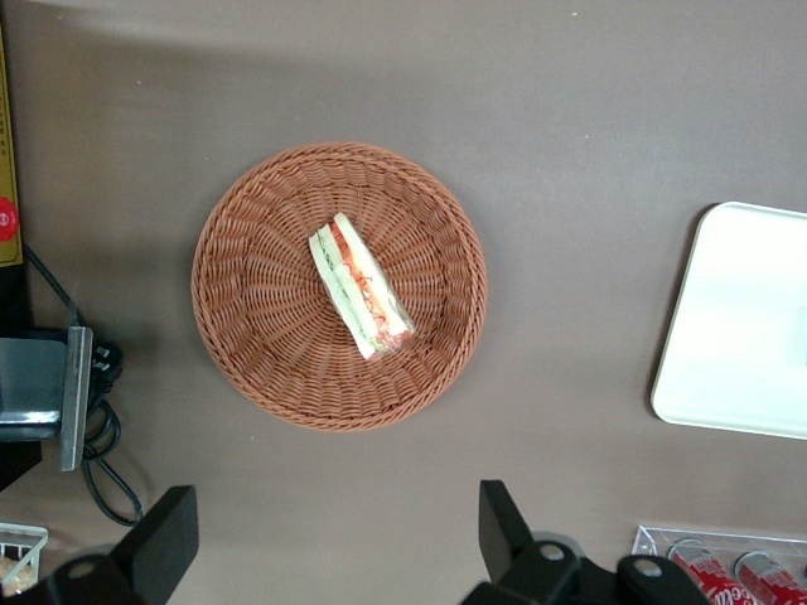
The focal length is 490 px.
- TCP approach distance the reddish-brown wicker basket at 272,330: 372 mm
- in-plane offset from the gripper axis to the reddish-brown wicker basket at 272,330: 132 mm left and 34 mm down
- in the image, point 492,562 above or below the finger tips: below
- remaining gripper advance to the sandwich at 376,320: 287 mm
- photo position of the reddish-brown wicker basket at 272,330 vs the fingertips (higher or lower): higher
